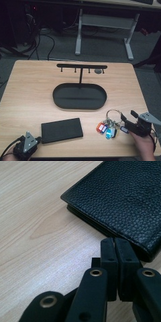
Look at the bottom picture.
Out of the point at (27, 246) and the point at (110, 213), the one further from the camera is the point at (27, 246).
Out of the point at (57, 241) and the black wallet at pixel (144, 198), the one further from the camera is the point at (57, 241).
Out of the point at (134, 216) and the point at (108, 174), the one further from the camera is the point at (108, 174).
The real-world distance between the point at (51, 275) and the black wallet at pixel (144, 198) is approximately nine centimetres.
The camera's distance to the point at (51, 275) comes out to twelve centimetres.
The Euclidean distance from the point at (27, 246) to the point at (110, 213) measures eight centimetres.
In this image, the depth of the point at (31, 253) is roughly thirteen centimetres.
